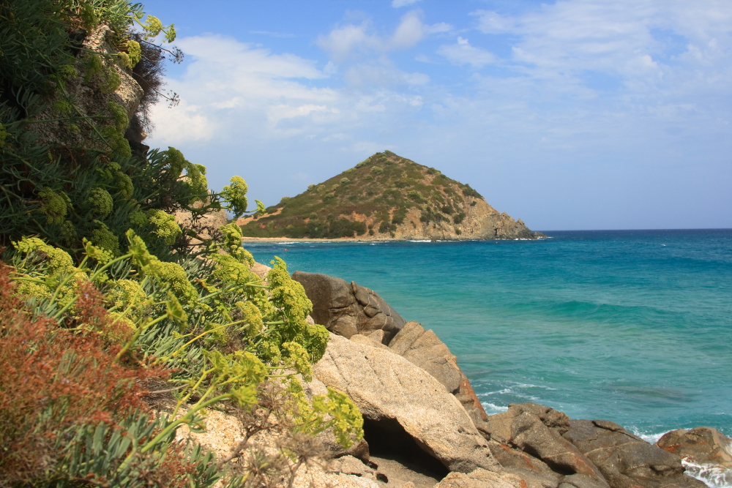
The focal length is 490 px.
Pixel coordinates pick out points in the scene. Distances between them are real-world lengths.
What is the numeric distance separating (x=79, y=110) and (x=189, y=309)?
2.94 meters

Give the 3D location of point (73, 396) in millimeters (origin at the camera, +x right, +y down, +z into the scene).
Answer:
(-1285, 672, 2170)

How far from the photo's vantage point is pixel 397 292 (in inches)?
1035

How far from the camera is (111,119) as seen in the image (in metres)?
5.83

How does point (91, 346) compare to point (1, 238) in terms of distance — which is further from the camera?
point (1, 238)

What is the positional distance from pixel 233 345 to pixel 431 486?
2981mm

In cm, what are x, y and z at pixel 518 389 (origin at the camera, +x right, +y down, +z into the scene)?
(361, 345, 1168)

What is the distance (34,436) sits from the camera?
201cm

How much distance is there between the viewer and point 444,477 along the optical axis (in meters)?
5.45

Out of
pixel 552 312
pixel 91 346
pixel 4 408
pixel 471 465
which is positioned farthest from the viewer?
pixel 552 312

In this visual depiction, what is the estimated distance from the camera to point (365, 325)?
38.7ft

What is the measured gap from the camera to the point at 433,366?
895 cm

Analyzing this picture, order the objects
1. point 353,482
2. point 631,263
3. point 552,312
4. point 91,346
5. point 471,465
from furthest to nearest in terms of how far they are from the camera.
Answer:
point 631,263, point 552,312, point 471,465, point 353,482, point 91,346

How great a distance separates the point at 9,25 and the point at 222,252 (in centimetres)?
413

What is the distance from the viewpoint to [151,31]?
638 centimetres

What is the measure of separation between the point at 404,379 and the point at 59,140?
488 centimetres

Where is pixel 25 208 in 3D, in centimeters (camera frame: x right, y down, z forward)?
(-288, -30, 418)

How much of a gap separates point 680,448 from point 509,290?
63.2 feet

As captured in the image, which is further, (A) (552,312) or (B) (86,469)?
(A) (552,312)

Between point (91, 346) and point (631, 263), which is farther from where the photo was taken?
point (631, 263)

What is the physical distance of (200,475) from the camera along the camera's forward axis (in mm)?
2562

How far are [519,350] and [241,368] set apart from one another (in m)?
13.7

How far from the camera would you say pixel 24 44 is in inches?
183
